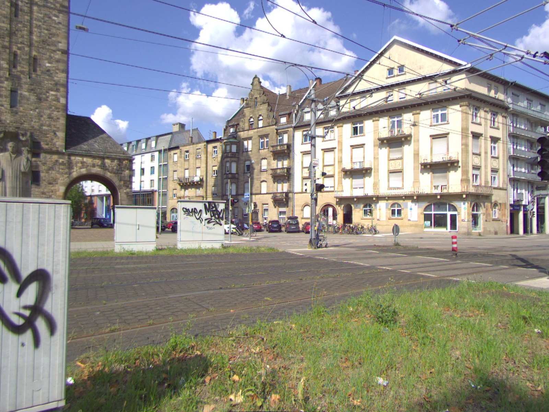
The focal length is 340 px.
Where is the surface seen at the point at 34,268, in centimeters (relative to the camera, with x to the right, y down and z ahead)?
(-634, 159, 876)

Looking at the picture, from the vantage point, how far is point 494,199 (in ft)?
139

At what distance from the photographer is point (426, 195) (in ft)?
135

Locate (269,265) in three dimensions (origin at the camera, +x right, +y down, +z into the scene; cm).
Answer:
(-16, 165, 966)

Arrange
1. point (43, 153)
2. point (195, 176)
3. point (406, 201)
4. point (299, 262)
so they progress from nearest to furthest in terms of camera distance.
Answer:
point (299, 262)
point (43, 153)
point (406, 201)
point (195, 176)

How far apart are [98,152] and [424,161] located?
116 ft

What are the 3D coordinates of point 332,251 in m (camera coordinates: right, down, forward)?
(2.40, 1.82, 14.14)

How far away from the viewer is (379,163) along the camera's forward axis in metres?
44.7

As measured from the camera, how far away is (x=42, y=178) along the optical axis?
27170mm

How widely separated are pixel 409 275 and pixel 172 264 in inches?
253

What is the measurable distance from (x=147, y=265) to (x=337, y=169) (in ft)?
134

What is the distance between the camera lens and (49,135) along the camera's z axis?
2747 cm

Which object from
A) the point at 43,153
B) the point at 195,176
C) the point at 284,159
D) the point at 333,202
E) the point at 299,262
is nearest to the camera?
the point at 299,262

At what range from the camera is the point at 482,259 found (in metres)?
12.0

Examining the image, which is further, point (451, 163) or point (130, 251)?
point (451, 163)

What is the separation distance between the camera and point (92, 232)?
26.8 m

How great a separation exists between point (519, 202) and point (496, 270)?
4575 centimetres

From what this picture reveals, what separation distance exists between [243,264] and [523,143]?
51891 mm

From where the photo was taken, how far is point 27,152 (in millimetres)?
26668

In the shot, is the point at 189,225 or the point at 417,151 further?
the point at 417,151

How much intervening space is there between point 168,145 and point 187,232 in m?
58.8

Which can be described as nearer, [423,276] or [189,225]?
[423,276]

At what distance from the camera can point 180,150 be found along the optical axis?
66.5 m
